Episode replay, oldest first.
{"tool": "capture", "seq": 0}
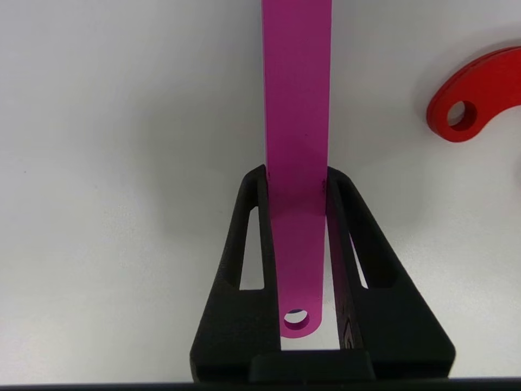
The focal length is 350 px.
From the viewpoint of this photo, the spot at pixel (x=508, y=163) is 13 centimeters away.
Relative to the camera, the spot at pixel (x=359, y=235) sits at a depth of 10 centimeters.
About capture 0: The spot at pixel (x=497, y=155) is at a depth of 13 centimeters.
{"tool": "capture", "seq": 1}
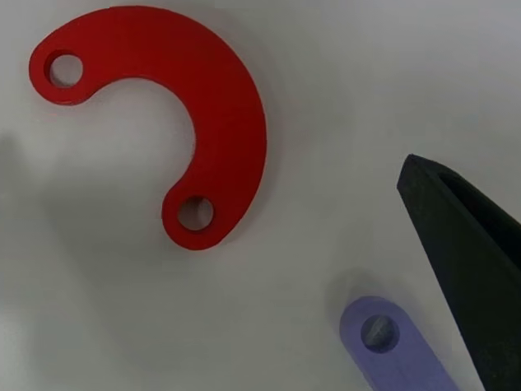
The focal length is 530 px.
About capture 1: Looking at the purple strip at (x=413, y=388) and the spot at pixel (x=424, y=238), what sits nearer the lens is the spot at pixel (x=424, y=238).
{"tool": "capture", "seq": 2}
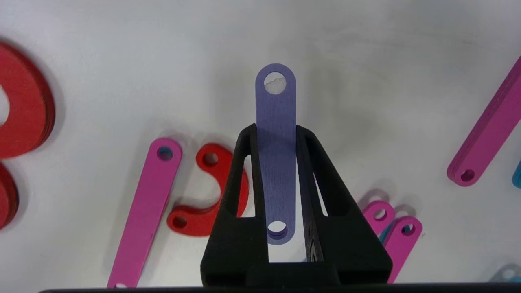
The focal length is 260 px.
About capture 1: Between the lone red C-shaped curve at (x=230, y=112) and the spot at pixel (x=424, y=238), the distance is 6 centimeters.
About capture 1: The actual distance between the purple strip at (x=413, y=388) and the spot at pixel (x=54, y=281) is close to 10 centimeters.
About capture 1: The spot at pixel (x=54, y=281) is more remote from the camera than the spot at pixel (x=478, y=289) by 4 centimeters.
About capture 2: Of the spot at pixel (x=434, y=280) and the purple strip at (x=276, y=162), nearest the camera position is the purple strip at (x=276, y=162).
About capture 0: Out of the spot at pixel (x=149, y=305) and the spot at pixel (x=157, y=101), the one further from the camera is the spot at pixel (x=149, y=305).
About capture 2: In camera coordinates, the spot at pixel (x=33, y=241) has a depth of 19 centimeters.
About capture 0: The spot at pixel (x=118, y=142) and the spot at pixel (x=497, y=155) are 14 centimeters apart.
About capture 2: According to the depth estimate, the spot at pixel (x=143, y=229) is 17 centimeters from the camera.
